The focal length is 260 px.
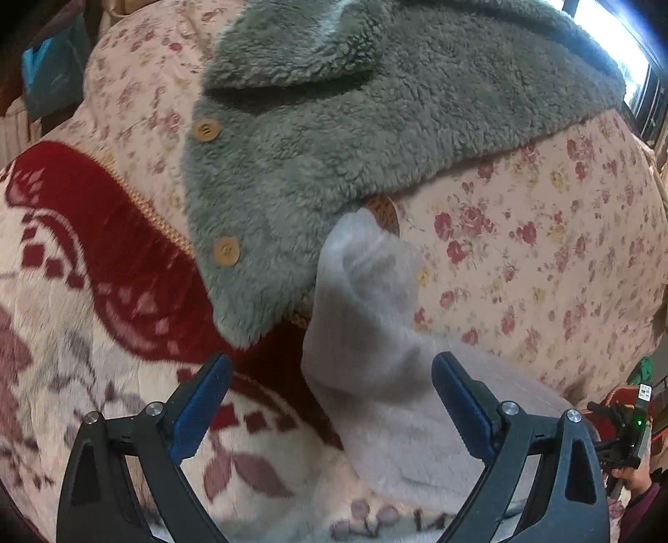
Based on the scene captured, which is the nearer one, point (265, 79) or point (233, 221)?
point (265, 79)

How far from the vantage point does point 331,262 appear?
143 millimetres

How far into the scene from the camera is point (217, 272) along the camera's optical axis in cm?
22.3

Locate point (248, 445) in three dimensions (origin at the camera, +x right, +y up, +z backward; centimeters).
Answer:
(-7.5, -14.8, -18.7)

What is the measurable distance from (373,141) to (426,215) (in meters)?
0.099

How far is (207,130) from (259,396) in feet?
0.871

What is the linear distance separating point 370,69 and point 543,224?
0.822ft

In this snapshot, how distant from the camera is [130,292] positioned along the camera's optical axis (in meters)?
0.207

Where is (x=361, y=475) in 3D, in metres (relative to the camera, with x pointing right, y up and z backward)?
(0.028, -0.185, -0.191)

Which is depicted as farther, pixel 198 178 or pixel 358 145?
pixel 198 178

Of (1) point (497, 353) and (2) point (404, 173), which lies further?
(1) point (497, 353)

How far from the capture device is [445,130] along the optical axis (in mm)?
170

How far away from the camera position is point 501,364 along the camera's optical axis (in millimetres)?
255

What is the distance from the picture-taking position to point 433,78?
0.515ft

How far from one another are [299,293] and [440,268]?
5.58 inches

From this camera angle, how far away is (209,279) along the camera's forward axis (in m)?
0.224

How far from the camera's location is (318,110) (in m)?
0.172
